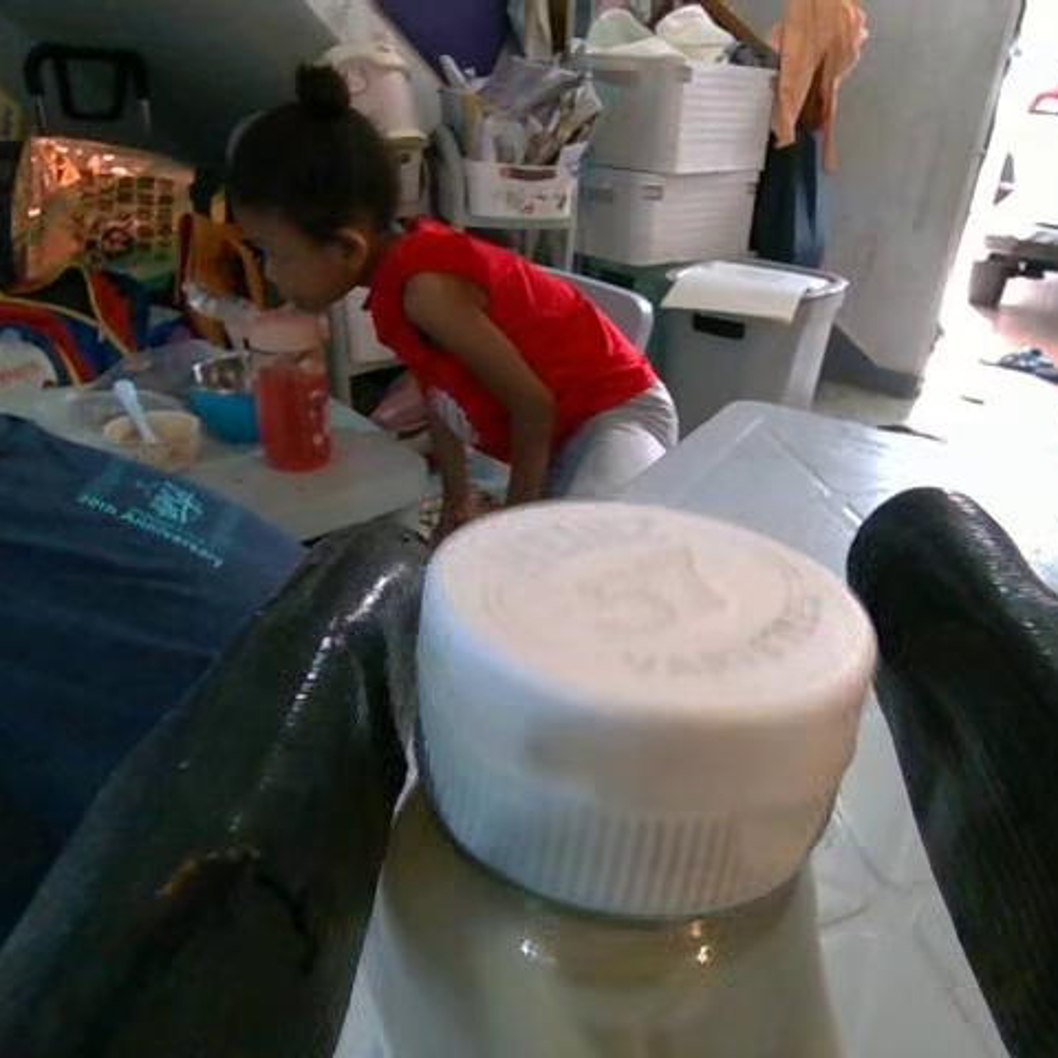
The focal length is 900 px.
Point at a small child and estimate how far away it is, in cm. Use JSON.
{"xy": [530, 380], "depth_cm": 97.4}
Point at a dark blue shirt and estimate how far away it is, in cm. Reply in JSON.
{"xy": [69, 583], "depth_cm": 50.7}
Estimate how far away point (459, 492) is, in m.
1.196
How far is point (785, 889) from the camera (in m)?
0.070
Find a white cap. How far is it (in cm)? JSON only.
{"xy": [646, 673], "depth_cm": 6.3}
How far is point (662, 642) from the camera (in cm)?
6.7
